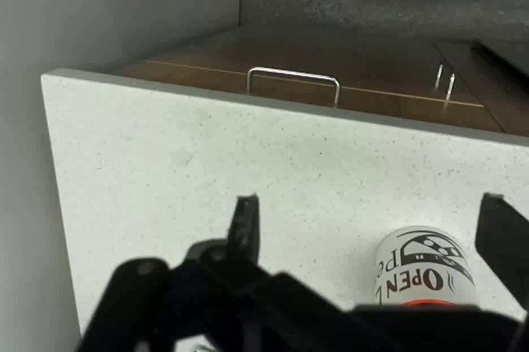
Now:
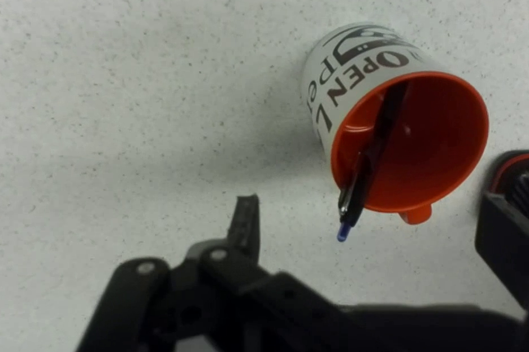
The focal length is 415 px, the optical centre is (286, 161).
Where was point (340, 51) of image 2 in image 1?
[405, 251]
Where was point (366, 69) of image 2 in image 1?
[413, 280]
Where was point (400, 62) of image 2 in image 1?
[436, 286]
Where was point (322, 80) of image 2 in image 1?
[387, 268]
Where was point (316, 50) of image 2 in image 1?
[392, 236]
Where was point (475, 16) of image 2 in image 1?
hidden
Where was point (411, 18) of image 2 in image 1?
[469, 233]
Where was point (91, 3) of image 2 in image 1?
[256, 173]
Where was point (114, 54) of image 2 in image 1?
[259, 202]
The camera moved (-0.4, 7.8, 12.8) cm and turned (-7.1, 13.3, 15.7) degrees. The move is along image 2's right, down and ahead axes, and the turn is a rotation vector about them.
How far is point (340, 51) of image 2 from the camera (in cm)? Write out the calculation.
In image 1: (405, 251)
Lens distortion: small
Without the rotation = (405, 251) rotated by (7.1, -13.3, -15.7) degrees = (317, 175)
Parallax in y = 175 - 51 = 124 px
Pixels from centre = 175 - 161 = 14 px
Depth = (focal length * move down - pixels from centre * move ahead) / parallax = (415 * 7.8 - 14 * 12.8) / 124 = (3237 - 179.2) / 124 = 3057.8 / 124 = 24.7 cm
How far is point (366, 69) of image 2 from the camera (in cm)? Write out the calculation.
In image 1: (413, 280)
Lens distortion: small
Without the rotation = (413, 280) rotated by (7.1, -13.3, -15.7) degrees = (331, 199)
Parallax in y = 199 - 69 = 130 px
Pixels from centre = 199 - 161 = 38 px
Depth = (focal length * move down - pixels from centre * move ahead) / parallax = (415 * 7.8 - 38 * 12.8) / 130 = (3237 - 486.4) / 130 = 2750.6 / 130 = 21.2 cm
